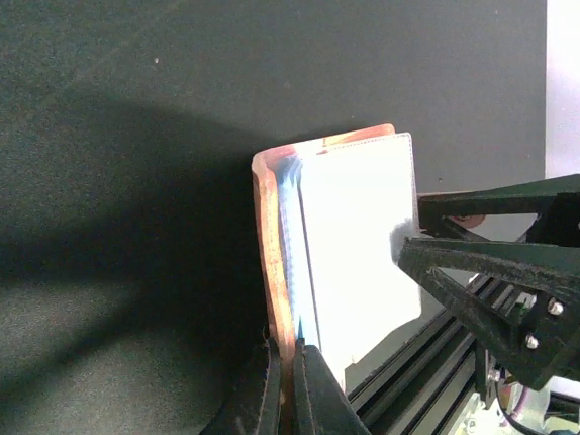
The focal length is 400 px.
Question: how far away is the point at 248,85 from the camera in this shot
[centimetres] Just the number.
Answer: 13.9

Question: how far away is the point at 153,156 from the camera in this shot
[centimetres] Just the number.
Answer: 11.2

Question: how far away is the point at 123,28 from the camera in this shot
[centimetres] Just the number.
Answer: 10.5

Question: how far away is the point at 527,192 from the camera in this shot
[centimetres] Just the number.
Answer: 18.9

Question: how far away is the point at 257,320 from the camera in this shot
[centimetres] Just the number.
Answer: 14.5

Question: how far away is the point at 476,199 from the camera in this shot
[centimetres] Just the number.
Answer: 19.7

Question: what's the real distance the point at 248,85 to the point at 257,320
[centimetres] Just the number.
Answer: 8.4

